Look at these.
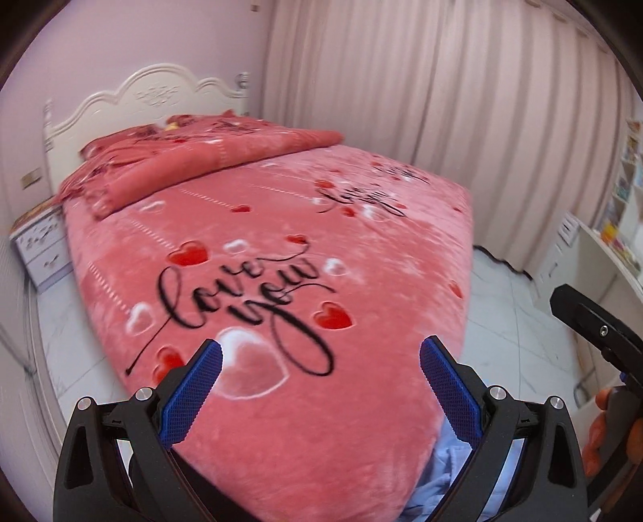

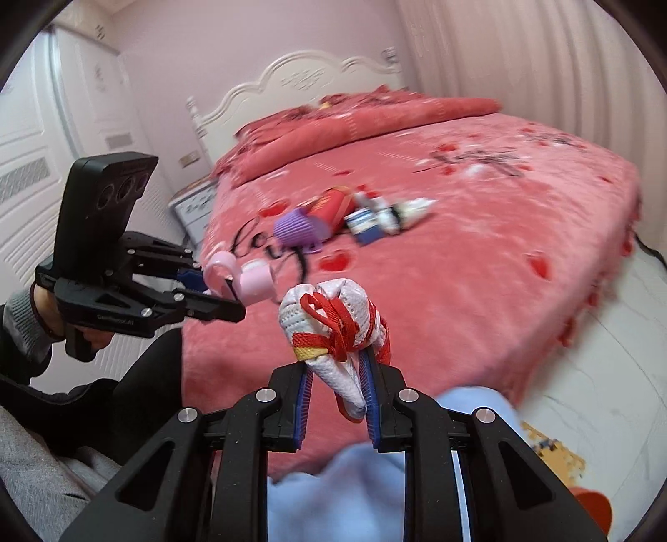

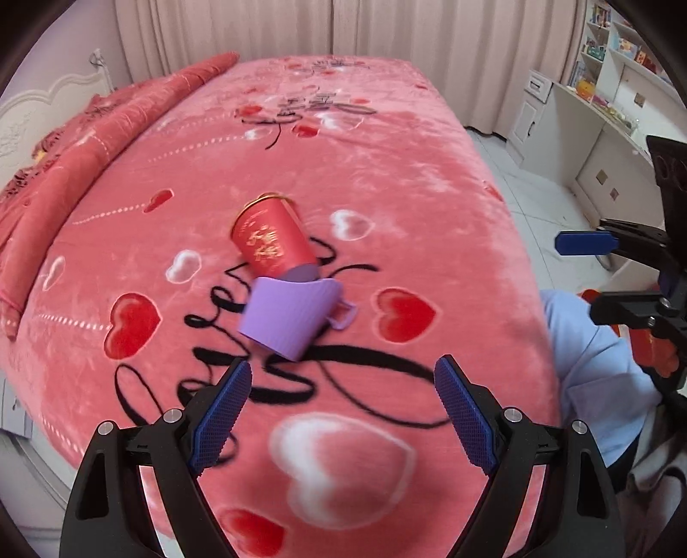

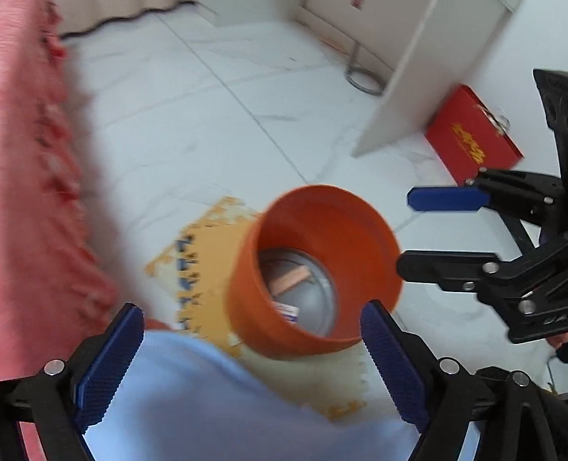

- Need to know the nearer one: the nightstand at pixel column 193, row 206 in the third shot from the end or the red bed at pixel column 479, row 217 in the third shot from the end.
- The red bed.
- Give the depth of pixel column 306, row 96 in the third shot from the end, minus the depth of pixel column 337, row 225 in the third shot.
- 143.8 cm.
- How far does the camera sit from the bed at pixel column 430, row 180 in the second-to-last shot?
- 34.5 cm.
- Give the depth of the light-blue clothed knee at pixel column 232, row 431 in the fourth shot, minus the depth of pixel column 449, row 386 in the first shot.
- 6.6 cm.
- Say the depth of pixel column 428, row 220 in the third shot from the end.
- 38.3 cm.
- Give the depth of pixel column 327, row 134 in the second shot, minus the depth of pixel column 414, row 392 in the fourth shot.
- 86.0 cm.
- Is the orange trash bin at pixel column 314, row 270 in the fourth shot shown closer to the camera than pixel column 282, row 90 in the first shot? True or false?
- True.
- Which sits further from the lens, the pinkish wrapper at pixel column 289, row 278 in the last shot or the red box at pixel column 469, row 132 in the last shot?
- The red box.
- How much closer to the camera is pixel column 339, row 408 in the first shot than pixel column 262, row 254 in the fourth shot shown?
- 38.0 cm.
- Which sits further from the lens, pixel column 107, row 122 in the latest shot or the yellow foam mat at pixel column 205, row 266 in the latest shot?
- Pixel column 107, row 122 in the latest shot.
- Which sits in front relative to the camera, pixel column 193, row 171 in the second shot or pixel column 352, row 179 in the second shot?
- Pixel column 352, row 179 in the second shot.
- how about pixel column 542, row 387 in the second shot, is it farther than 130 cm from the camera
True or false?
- False.
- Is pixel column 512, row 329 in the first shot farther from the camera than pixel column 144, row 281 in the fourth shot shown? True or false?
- True.
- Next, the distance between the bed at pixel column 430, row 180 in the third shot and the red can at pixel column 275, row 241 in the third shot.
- 25.6 cm.
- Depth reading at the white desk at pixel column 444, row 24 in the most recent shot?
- 53.5 cm.
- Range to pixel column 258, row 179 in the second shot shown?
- 90.2 cm.
